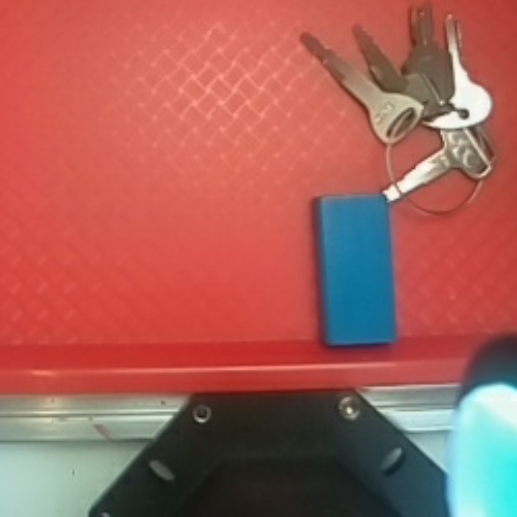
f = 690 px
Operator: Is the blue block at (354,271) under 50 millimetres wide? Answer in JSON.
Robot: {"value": true}
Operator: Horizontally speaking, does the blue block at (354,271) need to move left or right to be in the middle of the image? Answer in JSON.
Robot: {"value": "left"}
